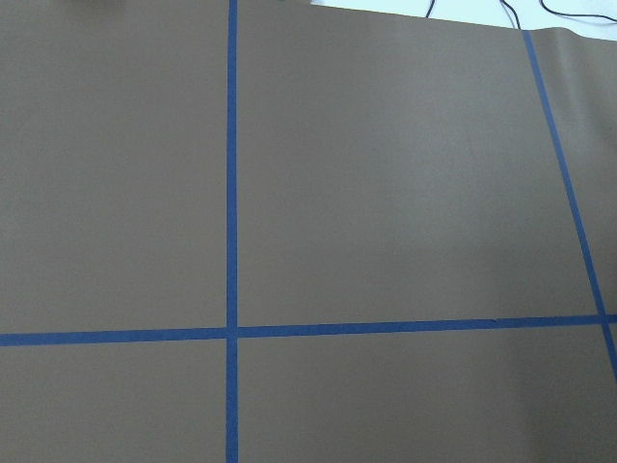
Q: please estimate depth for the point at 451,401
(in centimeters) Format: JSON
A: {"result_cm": 42.9}
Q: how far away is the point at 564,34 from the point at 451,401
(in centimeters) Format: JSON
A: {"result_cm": 53.5}
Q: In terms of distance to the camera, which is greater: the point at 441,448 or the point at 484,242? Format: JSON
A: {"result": "point at 484,242"}
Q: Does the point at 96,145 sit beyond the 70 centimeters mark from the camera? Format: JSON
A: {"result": false}
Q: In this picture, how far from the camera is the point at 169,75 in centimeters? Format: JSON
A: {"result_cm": 48.8}
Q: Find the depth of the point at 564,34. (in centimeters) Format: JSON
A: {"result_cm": 62.9}
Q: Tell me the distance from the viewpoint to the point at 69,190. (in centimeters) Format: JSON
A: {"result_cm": 42.7}
